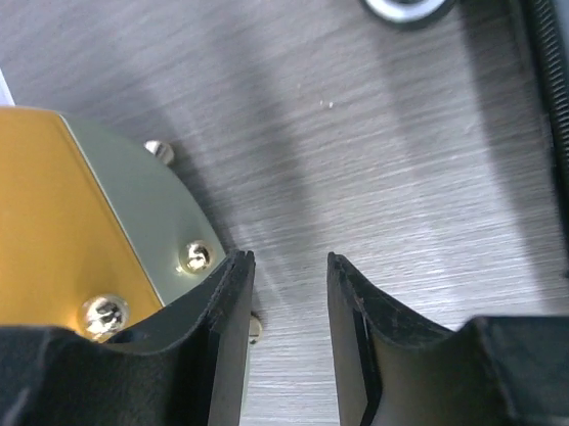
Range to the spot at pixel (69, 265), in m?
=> 0.183 m
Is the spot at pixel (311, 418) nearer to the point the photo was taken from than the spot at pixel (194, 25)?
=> no
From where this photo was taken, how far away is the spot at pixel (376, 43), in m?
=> 0.233 m
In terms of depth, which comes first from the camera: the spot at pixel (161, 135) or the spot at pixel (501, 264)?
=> the spot at pixel (501, 264)
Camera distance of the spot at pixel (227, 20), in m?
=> 0.264 m
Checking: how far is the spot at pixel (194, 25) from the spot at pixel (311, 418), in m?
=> 0.317 m
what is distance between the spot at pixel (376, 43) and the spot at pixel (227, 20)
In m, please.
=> 0.100 m
